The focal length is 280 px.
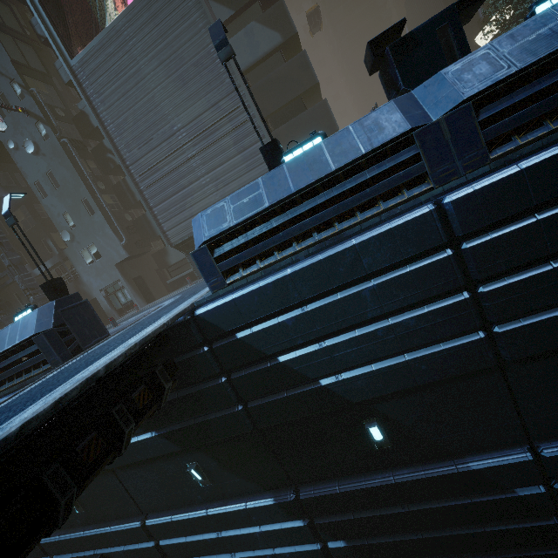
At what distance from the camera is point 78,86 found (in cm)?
1720

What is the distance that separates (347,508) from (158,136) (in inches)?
788

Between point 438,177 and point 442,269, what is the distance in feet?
5.90

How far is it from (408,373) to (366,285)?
7.34ft

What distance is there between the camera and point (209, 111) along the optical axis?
16094mm

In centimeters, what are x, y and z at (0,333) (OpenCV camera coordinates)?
(-995, 195, 997)

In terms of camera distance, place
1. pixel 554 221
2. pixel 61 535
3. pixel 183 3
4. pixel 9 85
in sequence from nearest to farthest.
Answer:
pixel 554 221, pixel 61 535, pixel 183 3, pixel 9 85

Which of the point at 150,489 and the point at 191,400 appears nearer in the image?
the point at 191,400

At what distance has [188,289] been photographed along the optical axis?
1484 cm

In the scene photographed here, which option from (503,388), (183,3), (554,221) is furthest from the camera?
(183,3)

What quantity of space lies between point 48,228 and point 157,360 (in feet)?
83.0

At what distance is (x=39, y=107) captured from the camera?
1992 cm

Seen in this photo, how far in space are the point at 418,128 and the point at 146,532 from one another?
1465 cm

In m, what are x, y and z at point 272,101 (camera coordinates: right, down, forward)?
(-0.42, -11.45, 18.00)

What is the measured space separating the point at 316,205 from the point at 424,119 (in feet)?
8.66

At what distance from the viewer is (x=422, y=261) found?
5535mm

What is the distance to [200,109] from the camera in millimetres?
16156

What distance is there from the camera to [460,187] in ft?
17.5

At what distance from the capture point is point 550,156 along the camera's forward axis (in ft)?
15.2

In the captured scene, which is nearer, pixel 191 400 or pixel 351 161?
pixel 351 161

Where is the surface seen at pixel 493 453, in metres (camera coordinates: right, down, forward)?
(5.02, 4.08, 6.52)

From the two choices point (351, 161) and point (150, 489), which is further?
point (150, 489)

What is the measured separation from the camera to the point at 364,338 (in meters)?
6.17
